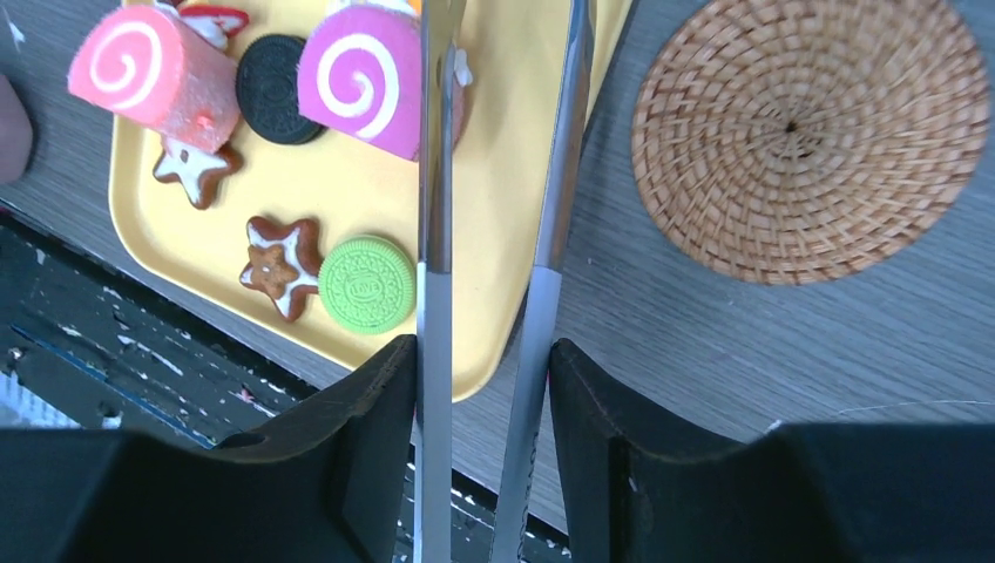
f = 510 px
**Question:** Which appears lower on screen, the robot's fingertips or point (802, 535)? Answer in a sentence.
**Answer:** In the image, point (802, 535) appears lower than the robot's fingertips.

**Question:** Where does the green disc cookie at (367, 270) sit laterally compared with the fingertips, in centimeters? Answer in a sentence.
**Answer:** Relative to the jaws, the side-to-side position of the green disc cookie at (367, 270) is 5.1 centimeters left.

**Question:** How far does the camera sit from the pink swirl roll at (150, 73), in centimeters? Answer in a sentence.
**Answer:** The depth of the pink swirl roll at (150, 73) is 20.0 centimeters.

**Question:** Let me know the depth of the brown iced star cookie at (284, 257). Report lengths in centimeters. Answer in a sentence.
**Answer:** The range from the camera to the brown iced star cookie at (284, 257) is 23.3 centimeters.

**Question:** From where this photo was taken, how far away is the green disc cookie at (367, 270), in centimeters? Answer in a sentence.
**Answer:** Looking through the camera, the green disc cookie at (367, 270) is about 22.3 centimeters away.

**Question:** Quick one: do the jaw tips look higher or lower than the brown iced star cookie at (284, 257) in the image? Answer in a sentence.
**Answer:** The jaw tips are lower in the image.

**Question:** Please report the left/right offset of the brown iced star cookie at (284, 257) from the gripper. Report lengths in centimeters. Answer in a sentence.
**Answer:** With respect to the gripper tips, the lateral displacement of the brown iced star cookie at (284, 257) is 9.2 centimeters left.

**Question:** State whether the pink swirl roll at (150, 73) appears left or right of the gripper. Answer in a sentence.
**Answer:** Relative to the end effector, the pink swirl roll at (150, 73) falls on the left.

